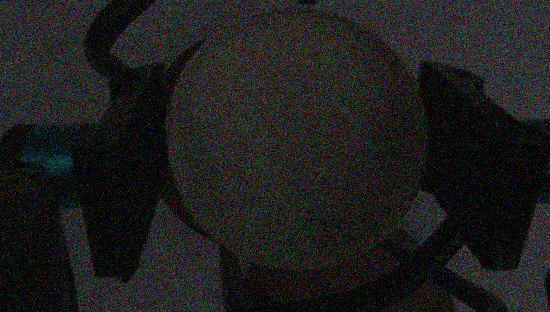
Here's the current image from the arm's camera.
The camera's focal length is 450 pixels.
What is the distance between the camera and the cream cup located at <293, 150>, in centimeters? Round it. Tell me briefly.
Looks like 10 cm.
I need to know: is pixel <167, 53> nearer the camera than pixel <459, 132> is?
no
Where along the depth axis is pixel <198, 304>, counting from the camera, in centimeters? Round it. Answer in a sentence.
I'd say 22 cm.
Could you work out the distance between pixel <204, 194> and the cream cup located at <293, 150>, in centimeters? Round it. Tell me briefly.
~2 cm
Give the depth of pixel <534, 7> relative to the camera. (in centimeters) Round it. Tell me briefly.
Estimated at 24 cm.
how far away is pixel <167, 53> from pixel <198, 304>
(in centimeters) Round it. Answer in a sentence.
My estimate is 12 cm.
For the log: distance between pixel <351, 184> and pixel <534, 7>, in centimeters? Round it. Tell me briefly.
20 cm
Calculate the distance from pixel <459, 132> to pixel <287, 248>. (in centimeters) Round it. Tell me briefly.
Just about 4 cm.
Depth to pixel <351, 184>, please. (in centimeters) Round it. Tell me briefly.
Looks like 10 cm.
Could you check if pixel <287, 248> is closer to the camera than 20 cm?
yes
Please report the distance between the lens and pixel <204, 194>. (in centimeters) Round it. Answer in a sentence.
The depth is 10 cm.
